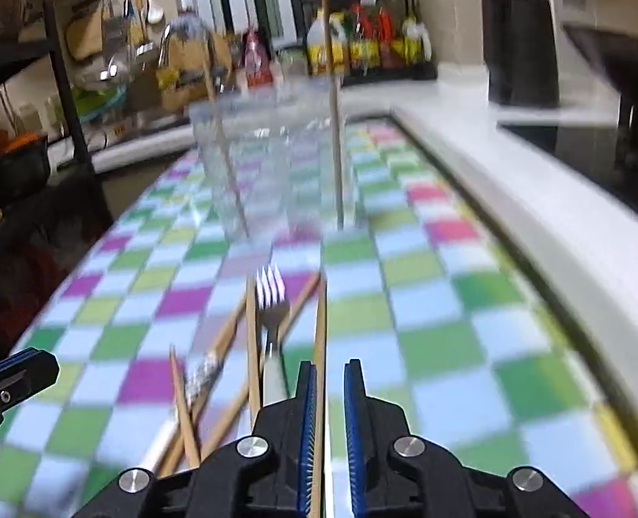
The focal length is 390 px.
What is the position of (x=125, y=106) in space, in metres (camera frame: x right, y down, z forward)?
(-0.760, -0.610, 1.290)

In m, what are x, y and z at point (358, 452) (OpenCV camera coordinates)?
(0.009, 0.043, 0.077)

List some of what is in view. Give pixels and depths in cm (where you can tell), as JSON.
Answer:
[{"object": "clear container", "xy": [266, 164]}, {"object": "white counter", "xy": [579, 247], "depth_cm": 21.3}]

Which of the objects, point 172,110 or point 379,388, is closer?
point 379,388

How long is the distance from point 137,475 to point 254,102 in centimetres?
33.1

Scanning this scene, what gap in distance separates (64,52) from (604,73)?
1.783 meters

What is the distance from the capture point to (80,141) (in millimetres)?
853

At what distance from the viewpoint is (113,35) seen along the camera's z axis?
120.4 centimetres

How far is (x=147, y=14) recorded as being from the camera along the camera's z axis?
3.863ft

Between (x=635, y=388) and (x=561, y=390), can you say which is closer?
(x=635, y=388)

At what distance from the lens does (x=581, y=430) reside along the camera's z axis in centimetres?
15.4

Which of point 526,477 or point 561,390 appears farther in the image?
point 561,390

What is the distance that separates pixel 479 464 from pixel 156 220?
0.502 m

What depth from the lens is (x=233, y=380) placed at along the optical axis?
24.1 centimetres

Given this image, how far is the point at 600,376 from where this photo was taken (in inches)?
6.95

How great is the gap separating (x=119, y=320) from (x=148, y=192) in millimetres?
384

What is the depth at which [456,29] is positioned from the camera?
0.853 m

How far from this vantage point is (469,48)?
0.871 metres
